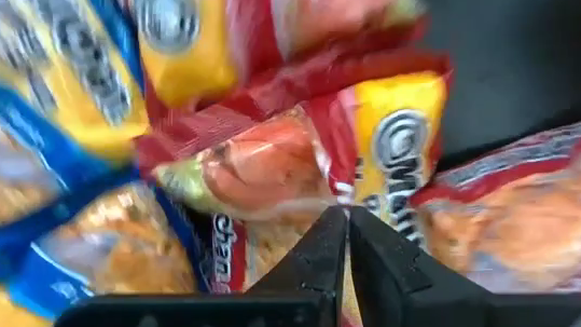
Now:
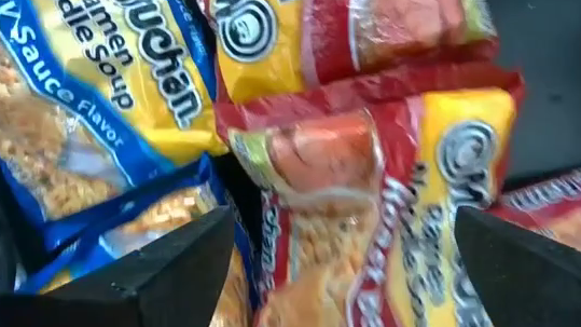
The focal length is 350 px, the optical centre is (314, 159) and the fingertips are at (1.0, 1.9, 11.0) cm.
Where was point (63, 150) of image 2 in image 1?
out of view
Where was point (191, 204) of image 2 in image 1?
[129, 203]
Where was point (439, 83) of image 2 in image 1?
[371, 71]
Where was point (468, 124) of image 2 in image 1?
[400, 114]
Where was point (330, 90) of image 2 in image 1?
[258, 93]
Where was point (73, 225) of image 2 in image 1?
[8, 233]
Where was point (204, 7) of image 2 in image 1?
out of view
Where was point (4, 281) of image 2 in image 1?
out of view
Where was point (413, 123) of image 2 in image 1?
[348, 117]
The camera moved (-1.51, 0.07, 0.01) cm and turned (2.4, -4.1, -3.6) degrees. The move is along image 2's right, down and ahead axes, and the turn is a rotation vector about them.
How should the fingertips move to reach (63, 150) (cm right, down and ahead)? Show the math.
Match in image 1: out of view, so can't triangulate
Depth by eye ≈ 15.3 cm
Right of the camera = (x - centre x) · depth / focal length = (63 - 314) · 15.3 / 350 = -11.0 cm
Down from the camera = (y - centre y) · depth / focal length = (150 - 159) · 15.3 / 350 = -0.4 cm
From the fingertips = (right, down, depth) - fingertips = (-11.0, -0.4, 15.3) - (1.0, 1.9, 11.0) = (-12.0, -2.3, 4.3) cm
Between the fingers? no
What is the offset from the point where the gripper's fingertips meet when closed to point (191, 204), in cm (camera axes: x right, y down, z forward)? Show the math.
Match in image 1: (129, 203)
Lens distortion: small
With the camera's turn undone = (129, 203) rotated by (-2.4, 4.1, 3.6) degrees = (156, 206)
Shift in x = 156 - 191 = -35 px
Pixels from centre = 156 - 314 = -158 px
Depth = (focal length · move right - pixels from centre · move ahead) / shift = (350 · (-1.51) - (-158) · 0.01) / (-35) = (-528.5 - (-1.58)) / (-35) = -526.92 / (-35) = 15.1 cm
Right of the camera = (x - centre x) · depth / focal length = (191 - 314) · 15.1 / 350 = -5.3 cm
Down from the camera = (y - centre y) · depth / focal length = (204 - 159) · 15.1 / 350 = 1.9 cm
From the fingertips = (right, down, depth) - fingertips = (-5.3, 1.9, 15.1) - (1.0, 1.9, 11.0) = (-6.3, 0.0, 4.1) cm
Between the fingers? no
